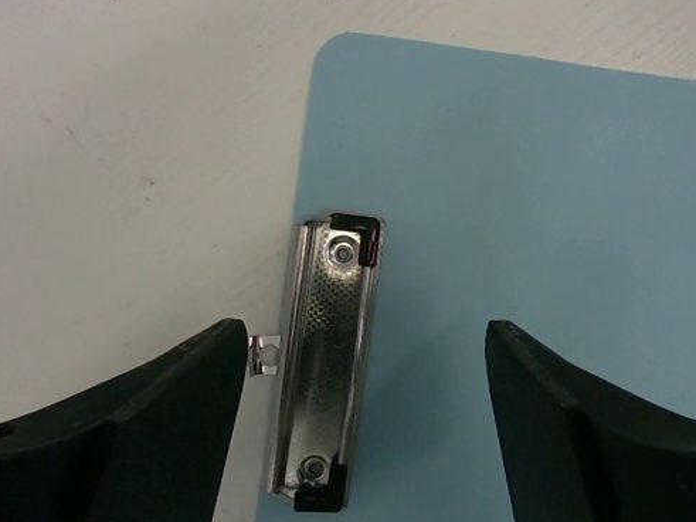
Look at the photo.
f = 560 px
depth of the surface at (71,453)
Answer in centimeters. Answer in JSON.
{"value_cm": 7.1}
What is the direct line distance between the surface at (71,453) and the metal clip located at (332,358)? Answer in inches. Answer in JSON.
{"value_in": 4.3}
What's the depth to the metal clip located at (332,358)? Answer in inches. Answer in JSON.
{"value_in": 6.9}
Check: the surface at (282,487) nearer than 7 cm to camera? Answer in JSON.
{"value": false}
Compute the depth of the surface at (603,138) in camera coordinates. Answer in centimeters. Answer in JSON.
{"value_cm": 17.5}
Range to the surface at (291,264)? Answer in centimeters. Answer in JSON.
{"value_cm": 18.1}
